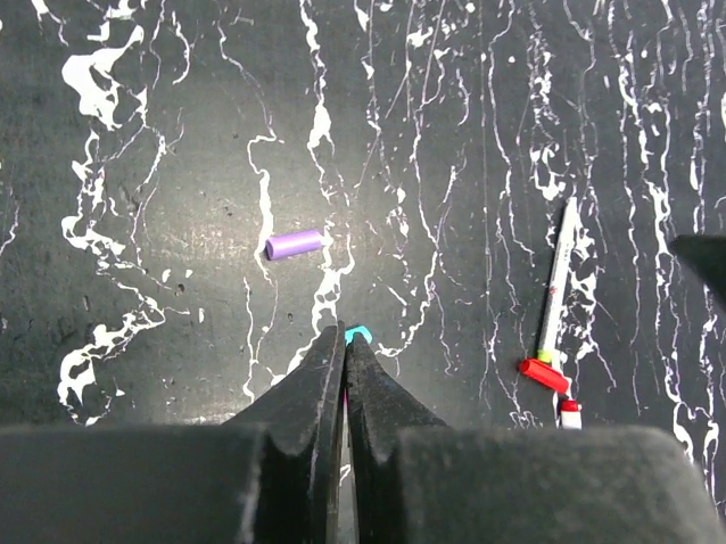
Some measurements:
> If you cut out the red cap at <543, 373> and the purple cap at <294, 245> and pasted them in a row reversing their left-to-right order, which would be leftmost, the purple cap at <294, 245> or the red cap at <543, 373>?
the red cap
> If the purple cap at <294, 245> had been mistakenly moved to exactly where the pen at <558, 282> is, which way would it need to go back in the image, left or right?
left
